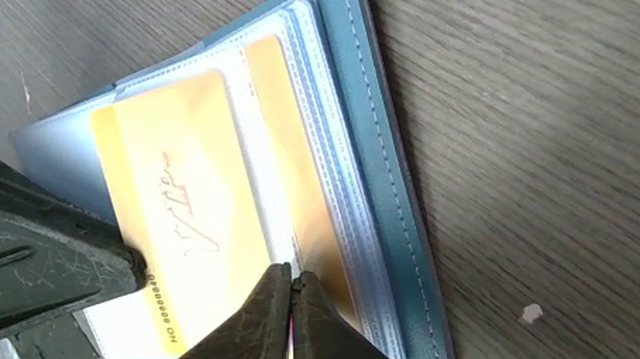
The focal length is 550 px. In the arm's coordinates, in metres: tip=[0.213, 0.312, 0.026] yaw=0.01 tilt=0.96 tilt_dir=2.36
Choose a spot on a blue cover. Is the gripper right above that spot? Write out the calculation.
Blue cover: pixel (55, 149)
Spot straight below the gripper: (294, 278)
Gap right in the image ≈ -0.122 m
Gap up in the image ≈ 0.024 m
Image right, in the arm's axes = (cos(yaw), sin(yaw)) = (cos(0.01), sin(0.01)) = (1.000, 0.010)
Image up, in the arm's axes = (-sin(yaw), cos(yaw)) = (-0.010, 1.000)
Move = gap right × image right + gap up × image up = -0.122 × (1.000, 0.010) + 0.024 × (-0.010, 1.000) = (-0.122, 0.023) m
Target = tip + move = (0.213, 0.312) + (-0.122, 0.023) = (0.091, 0.335) m
Distance to move = √((-0.122)² + 0.023²) = 0.124 m
Lined up (within 0.02 m)? 0.124 ≥ 0.02, so no
